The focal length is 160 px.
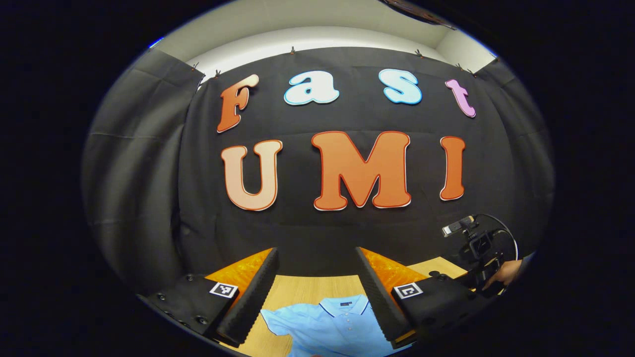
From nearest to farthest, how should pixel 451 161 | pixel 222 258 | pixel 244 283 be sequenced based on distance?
1. pixel 244 283
2. pixel 451 161
3. pixel 222 258

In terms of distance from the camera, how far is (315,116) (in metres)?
0.502

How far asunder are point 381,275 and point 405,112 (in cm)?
57.3

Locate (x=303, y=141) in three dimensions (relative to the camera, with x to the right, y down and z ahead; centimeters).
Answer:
(-4.5, -15.0, 51.3)

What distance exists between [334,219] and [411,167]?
13.22 inches

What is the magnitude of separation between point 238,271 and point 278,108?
0.586 meters

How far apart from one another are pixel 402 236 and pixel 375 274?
0.513 m

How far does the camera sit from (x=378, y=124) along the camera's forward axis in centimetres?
47.0

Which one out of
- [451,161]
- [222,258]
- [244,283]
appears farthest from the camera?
[222,258]

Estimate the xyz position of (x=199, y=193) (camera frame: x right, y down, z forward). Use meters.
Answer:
(-0.561, 0.065, 0.609)

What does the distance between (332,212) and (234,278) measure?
1.502 feet

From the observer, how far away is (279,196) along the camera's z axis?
21.46 inches

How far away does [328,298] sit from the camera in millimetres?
418

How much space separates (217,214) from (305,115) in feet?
1.995

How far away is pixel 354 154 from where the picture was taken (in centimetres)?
48.0

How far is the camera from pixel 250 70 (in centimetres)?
54.3

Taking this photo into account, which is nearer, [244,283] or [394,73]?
[244,283]

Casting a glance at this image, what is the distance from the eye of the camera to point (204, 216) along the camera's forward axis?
0.612 m

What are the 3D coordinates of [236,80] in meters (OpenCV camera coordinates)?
(-0.398, -0.566, 0.557)

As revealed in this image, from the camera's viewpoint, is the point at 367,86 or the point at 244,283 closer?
the point at 244,283

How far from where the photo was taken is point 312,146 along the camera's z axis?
0.510 meters

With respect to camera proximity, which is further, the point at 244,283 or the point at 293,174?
the point at 293,174

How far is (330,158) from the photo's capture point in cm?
49.2
